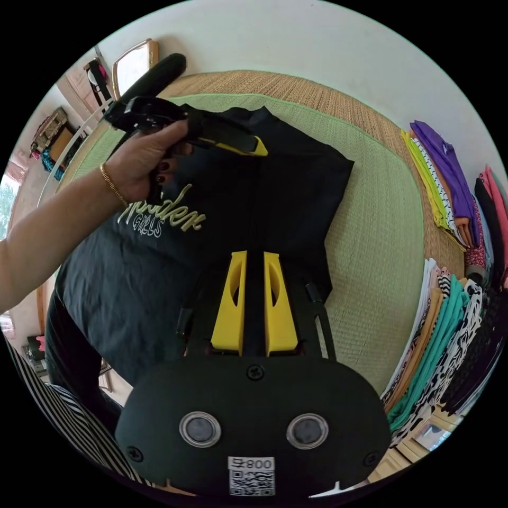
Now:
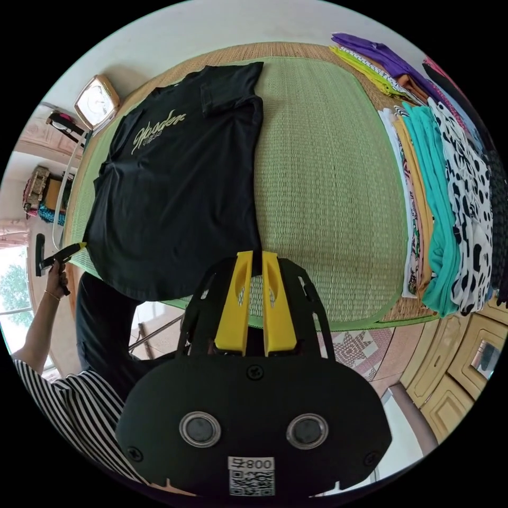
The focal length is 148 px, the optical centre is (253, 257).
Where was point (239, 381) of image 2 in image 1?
on the gripper
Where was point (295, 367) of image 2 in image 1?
on the gripper
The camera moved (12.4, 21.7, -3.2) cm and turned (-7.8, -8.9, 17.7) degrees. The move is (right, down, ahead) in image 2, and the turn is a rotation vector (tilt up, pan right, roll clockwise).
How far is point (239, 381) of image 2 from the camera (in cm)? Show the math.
In image 1: it moves with the camera, so can't triangulate
Depth ≈ 4.2 cm
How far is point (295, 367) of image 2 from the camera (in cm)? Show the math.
In image 1: it moves with the camera, so can't triangulate
Depth ≈ 4.6 cm
